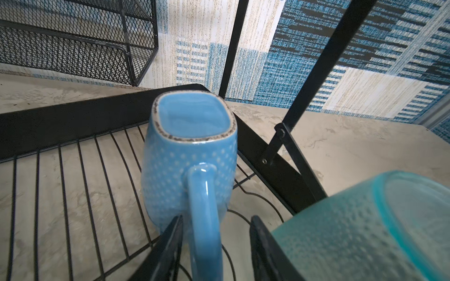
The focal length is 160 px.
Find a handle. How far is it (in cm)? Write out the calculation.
Pixel: (205, 245)
Endpoints: (192, 223), (219, 221)
Size in pixels = √((219 − 192)² + (223 − 221)²) = 27 px
Actual size ≈ 1.4 cm
Depth = focal length × actual size ÷ size in pixels = 160 × 1.4 ÷ 27 = 8.3 cm
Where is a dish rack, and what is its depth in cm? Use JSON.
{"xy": [77, 143], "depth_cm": 19.5}
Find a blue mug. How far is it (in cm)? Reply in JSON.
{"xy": [191, 139], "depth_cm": 8.1}
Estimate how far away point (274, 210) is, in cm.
18.6
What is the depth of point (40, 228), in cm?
13.3
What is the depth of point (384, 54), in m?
0.359
